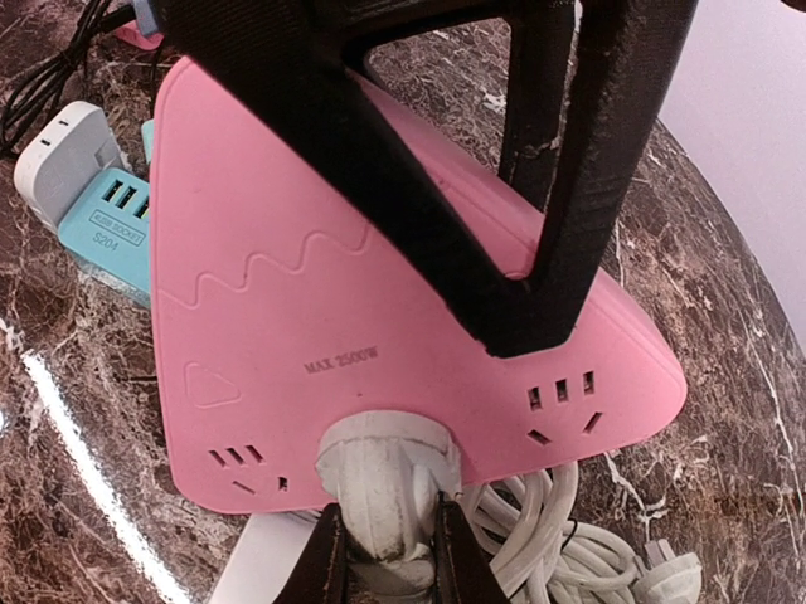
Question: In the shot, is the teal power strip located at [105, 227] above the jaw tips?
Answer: Yes.

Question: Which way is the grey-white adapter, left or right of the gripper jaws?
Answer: Confirmed: left.

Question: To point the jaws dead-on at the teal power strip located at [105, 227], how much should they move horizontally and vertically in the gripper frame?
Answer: The gripper should go 13.5 centimeters left and 4.6 centimeters up.

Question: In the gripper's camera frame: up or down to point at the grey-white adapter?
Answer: The answer is up.

